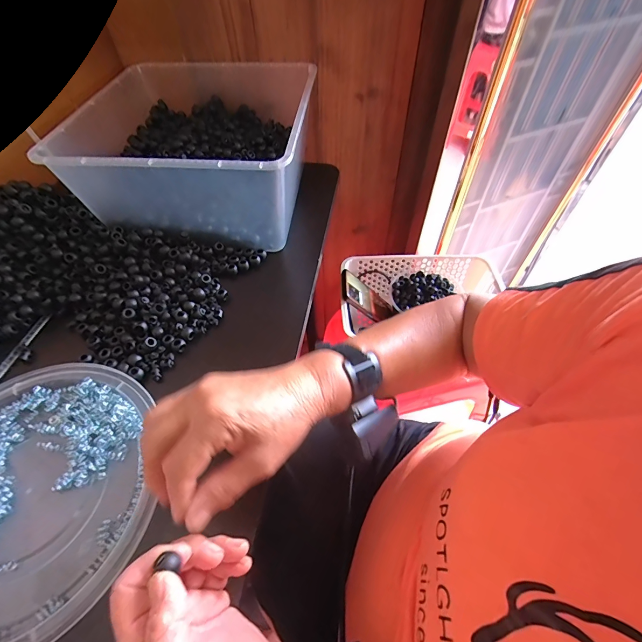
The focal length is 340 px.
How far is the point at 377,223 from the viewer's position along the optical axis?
0.837 m

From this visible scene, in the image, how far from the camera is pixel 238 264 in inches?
18.02

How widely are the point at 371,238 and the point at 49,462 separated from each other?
0.749 meters

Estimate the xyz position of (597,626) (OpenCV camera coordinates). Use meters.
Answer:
(0.116, 0.129, 0.144)

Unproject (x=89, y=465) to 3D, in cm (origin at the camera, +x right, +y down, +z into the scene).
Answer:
(-21.0, 13.0, 30.9)

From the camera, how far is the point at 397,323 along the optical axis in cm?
33.7

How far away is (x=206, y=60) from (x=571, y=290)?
0.625m

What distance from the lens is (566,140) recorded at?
0.743 metres

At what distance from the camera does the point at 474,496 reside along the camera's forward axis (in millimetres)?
211

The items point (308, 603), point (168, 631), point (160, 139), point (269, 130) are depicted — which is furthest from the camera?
point (269, 130)

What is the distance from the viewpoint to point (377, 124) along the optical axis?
672 mm

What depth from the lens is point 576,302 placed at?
22.9cm

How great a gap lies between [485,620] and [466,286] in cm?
65.5

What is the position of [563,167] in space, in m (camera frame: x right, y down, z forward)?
(0.613, -0.388, 0.864)

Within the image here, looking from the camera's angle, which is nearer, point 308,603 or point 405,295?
point 308,603

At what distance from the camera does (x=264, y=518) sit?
409 mm

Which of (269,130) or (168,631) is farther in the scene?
(269,130)

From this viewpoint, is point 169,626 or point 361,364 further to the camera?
point 361,364

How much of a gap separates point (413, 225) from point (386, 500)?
603mm

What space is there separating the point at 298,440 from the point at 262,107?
0.567 m

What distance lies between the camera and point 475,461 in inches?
8.84

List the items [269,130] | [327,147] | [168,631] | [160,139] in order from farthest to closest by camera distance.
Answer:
1. [327,147]
2. [269,130]
3. [160,139]
4. [168,631]

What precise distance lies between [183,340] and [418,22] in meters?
0.633
